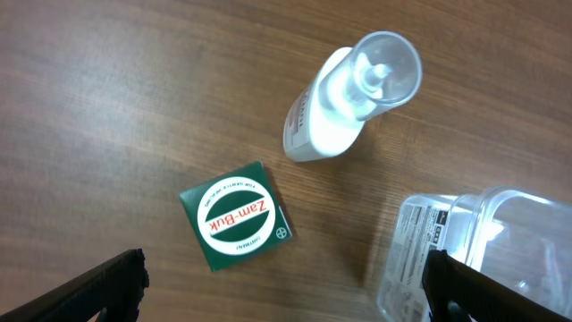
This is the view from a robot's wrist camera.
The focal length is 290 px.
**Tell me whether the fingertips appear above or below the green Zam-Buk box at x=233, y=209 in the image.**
below

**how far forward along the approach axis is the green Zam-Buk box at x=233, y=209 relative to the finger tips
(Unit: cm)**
10.2 cm

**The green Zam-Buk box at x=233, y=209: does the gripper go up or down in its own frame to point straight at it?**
down

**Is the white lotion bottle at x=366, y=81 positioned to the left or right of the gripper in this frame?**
right

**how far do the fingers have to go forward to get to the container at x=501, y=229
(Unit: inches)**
5.9 in

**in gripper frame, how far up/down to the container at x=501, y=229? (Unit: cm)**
down: 10.9 cm

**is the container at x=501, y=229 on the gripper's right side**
yes

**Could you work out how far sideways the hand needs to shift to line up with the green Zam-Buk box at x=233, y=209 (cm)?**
left: 3.8 cm

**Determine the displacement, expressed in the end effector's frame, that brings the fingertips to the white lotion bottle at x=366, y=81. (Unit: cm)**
right: 3.3 cm, up: 4.9 cm, forward: 5.1 cm

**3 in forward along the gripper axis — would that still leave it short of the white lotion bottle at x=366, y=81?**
no

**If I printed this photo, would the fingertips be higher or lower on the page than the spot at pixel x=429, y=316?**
higher

